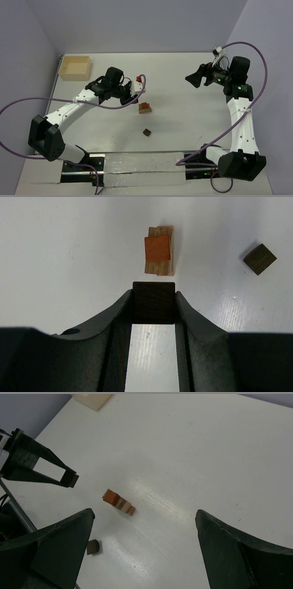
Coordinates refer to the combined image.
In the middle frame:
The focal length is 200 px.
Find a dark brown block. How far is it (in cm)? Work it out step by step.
Pixel: (153, 294)
Endpoints: (153, 282), (153, 323)
Size in pixels = 323 - 282 = 41 px
Real size ≈ 2.9 cm
Depth = focal length · real size / size in pixels = 200 · 2.9 / 41 = 14.1 cm
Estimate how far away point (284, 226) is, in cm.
28.6
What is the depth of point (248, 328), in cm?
29.5
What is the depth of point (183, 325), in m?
0.09
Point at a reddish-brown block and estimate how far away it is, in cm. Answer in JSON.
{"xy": [157, 248], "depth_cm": 23.7}
